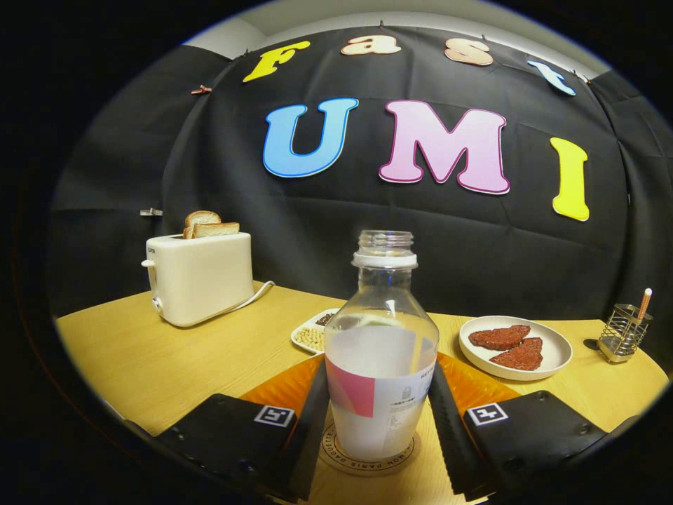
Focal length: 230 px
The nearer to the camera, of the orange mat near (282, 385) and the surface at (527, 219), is the orange mat near (282, 385).
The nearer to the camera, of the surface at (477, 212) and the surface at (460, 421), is the surface at (460, 421).
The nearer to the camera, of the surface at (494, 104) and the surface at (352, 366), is the surface at (352, 366).
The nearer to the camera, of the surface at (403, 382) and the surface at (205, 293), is the surface at (403, 382).
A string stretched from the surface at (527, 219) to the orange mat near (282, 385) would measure 62.2 centimeters.
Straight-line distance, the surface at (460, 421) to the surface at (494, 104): 77.8 centimeters.
